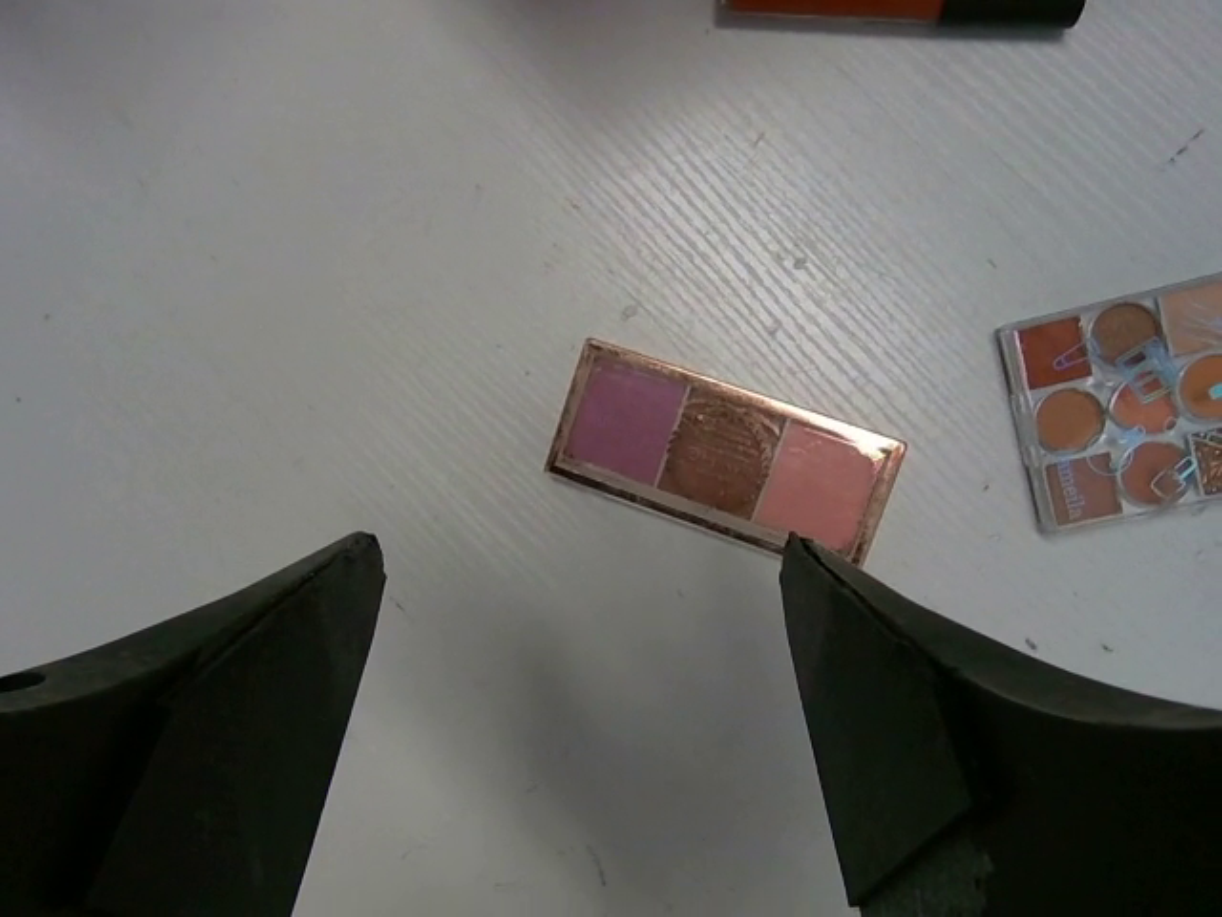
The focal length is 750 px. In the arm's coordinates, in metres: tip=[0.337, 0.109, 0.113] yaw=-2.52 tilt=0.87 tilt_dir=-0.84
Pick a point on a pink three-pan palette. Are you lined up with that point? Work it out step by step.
Pink three-pan palette: at (726, 463)
Where the gripper would land if lowered straight down: (632, 512)
Gap right in the image ≈ 0.031 m
Gap up in the image ≈ 0.017 m
Image right, in the arm's axes = (cos(yaw), sin(yaw)) = (cos(-2.52), sin(-2.52)) = (-0.813, -0.582)
Image up, in the arm's axes = (-sin(yaw), cos(yaw)) = (0.582, -0.813)
Move = gap right * image right + gap up * image up = 0.031 * (-0.813, -0.582) + 0.017 * (0.582, -0.813) = (-0.015, -0.032) m
Target = tip + move = (0.337, 0.109) + (-0.015, -0.032) = (0.322, 0.077) m
Distance to move = sqrt((-0.015)^2 + (-0.032)^2) = 0.035 m
Lined up (within 0.02 m)? 0.035 >= 0.02, so no
